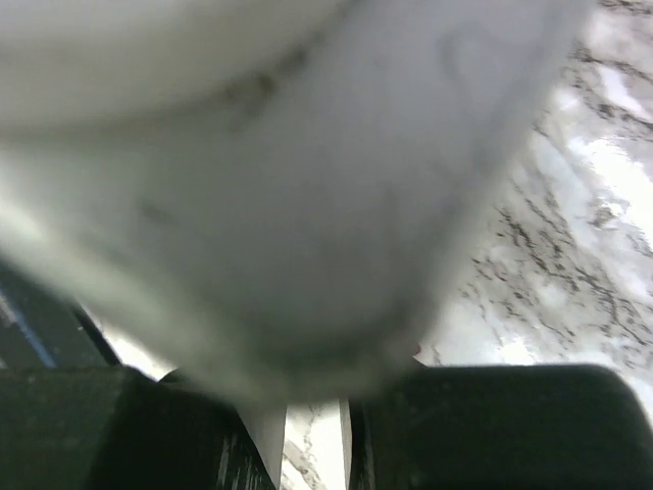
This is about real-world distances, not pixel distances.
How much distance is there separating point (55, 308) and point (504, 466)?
33.6 cm

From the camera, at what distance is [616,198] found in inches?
4.99

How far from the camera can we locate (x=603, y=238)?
131 mm

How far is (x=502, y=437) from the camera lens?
0.100 ft

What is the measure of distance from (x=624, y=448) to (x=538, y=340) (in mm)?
133

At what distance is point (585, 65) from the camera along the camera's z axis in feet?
0.398

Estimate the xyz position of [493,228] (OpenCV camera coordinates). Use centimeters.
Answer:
(6.0, -0.7, 14.5)

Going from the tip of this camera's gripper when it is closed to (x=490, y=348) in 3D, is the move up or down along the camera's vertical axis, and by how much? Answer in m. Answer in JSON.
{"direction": "down", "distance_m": 0.020}

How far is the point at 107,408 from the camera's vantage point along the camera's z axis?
0.033m

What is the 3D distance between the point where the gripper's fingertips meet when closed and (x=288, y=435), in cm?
11.1

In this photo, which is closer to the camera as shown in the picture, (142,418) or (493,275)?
(142,418)

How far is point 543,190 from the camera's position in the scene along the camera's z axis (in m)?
0.135

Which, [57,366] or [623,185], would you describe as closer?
[623,185]

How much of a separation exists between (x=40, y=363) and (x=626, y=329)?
384mm

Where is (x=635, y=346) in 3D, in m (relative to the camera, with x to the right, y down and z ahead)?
(0.105, 0.034, 0.135)

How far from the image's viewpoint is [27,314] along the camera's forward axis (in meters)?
0.307

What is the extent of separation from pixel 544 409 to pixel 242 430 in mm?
48

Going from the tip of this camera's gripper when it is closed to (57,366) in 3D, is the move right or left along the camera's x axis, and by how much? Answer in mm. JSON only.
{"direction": "left", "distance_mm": 206}

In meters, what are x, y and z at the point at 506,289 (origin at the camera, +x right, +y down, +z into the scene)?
(0.066, 0.016, 0.149)

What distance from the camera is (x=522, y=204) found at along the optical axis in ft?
0.457

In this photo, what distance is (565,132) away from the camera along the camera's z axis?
12.8 centimetres

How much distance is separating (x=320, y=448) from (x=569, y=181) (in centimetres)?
17.4

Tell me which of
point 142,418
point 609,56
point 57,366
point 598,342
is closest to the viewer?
point 142,418

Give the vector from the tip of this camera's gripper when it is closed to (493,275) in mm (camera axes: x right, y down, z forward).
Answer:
(67, -9, 1)

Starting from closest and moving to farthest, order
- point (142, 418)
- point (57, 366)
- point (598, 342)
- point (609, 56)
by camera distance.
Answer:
1. point (142, 418)
2. point (609, 56)
3. point (598, 342)
4. point (57, 366)

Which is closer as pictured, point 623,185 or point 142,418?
point 142,418

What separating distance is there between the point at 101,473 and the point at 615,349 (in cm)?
16.0
